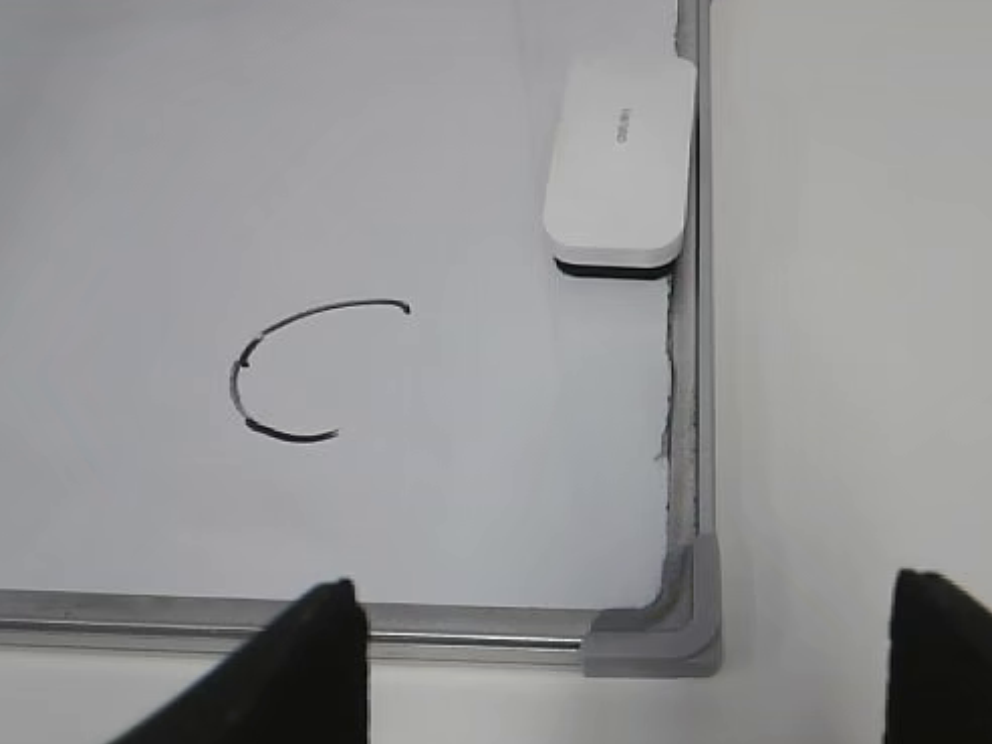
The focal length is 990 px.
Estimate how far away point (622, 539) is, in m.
0.362
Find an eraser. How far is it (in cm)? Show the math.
Location: (624, 164)
Opposite edges: (552, 159), (693, 167)
Apparent size = √((693 − 552)² + (167 − 159)²) = 141 px
Real size ≈ 6.4 cm
Depth = focal length × real size ÷ apparent size = 990 × 6.4 ÷ 141 = 44.9 cm
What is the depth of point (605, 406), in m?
0.396
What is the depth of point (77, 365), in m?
0.412
